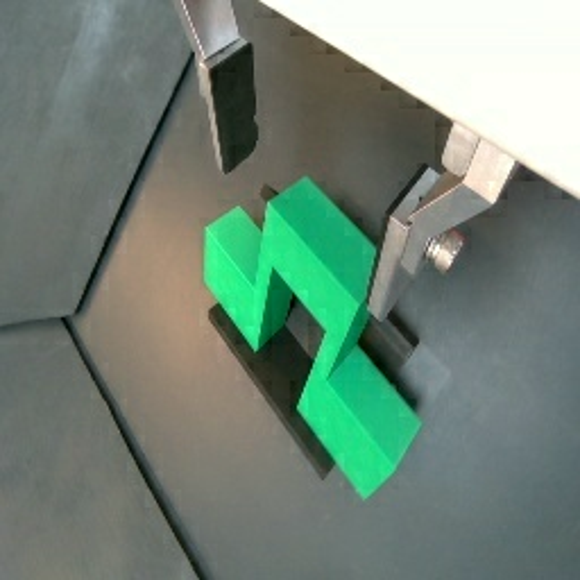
The depth of the spot at pixel [214, 19] is 0.133 meters.
The depth of the spot at pixel [105, 338] is 0.362 meters.
The depth of the spot at pixel [89, 361] is 0.371 meters.
The depth of the spot at pixel [112, 134] is 0.325 meters.
The depth of the spot at pixel [220, 100] is 0.143 meters.
The depth of the spot at pixel [220, 161] is 0.157 meters.
